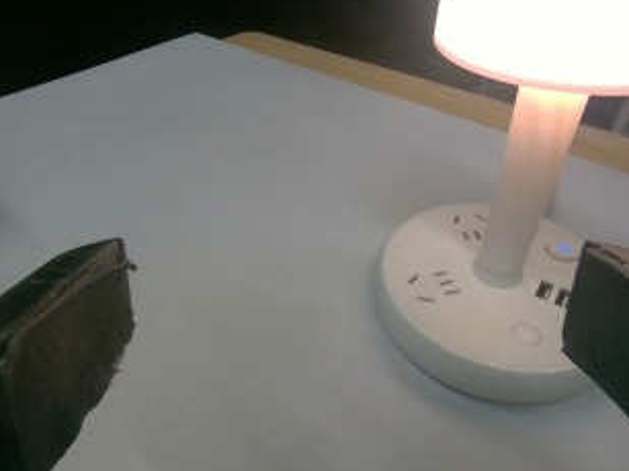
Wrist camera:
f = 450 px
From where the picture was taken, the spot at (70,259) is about 77 mm away.
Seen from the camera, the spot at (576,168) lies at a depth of 348 mm.
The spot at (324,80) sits 476 mm from the camera.
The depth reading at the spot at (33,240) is 297 mm.
